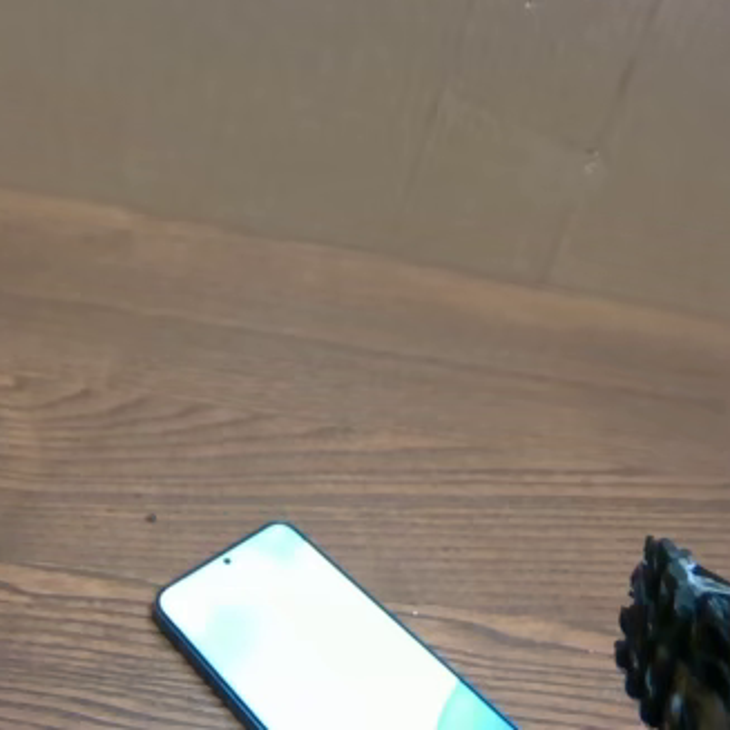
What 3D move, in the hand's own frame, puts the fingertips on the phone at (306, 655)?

right 0.5 cm / down 15.8 cm / forward 12.0 cm

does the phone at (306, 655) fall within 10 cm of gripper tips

no

